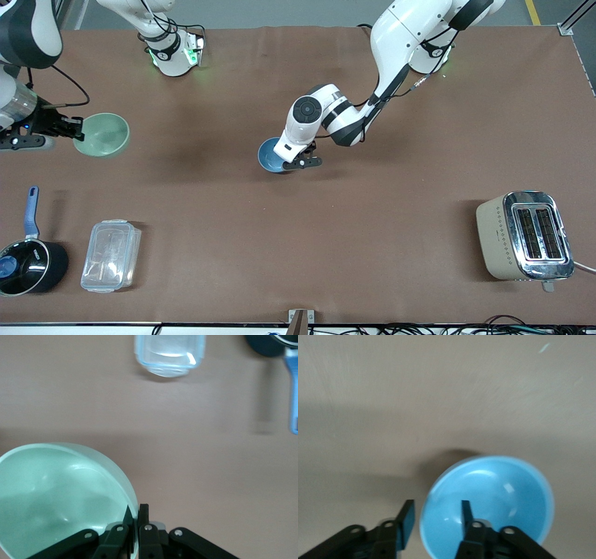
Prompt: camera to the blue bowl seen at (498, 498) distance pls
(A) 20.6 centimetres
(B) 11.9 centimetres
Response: A

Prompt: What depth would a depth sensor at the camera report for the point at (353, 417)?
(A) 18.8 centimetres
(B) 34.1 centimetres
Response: A

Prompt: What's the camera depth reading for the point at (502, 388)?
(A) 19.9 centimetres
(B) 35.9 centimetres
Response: A

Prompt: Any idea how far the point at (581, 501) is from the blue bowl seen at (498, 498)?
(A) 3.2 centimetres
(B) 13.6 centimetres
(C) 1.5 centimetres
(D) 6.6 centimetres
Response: B

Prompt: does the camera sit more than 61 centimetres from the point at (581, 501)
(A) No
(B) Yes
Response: A

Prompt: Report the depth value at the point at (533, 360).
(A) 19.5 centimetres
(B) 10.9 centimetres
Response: A

